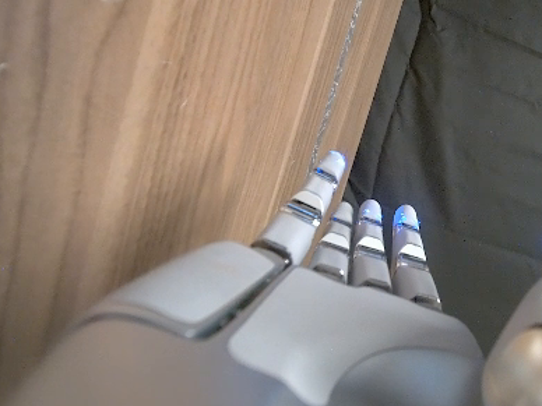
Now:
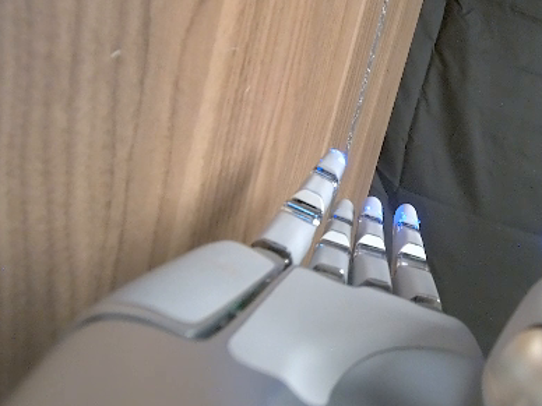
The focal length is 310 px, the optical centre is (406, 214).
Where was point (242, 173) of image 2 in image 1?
[179, 191]
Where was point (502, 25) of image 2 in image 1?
[475, 45]
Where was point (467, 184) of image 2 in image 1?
[439, 199]
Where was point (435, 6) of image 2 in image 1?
[409, 22]
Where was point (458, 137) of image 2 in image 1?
[431, 151]
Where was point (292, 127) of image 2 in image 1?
[243, 142]
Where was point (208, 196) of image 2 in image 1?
[135, 215]
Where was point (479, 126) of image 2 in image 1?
[452, 141]
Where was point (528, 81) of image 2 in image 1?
[500, 100]
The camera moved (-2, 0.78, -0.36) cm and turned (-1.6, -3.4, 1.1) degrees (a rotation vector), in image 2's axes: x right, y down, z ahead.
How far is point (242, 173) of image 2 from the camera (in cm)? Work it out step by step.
Same point in image 1: (179, 191)
Lens distortion: small
With the camera's turn undone = (179, 191) rotated by (1.6, 3.4, -1.1) degrees = (205, 187)
Disparity in x = 205 − 242 = -37 px
Pixels from centre = 205 − 406 = -201 px
Depth = (focal length × move right − pixels from centre × move ahead) / disparity = (310 × (-2) − (-201) × (-0.36)) / (-37) = (-620 − 72.36) / (-37) = -692.36 / (-37) = 18.7 cm
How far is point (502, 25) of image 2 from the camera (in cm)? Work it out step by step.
Same point in image 1: (475, 45)
Lens distortion: small, but non-square pixels can throw off triangulation
Depth by eye ≈ 61.8 cm
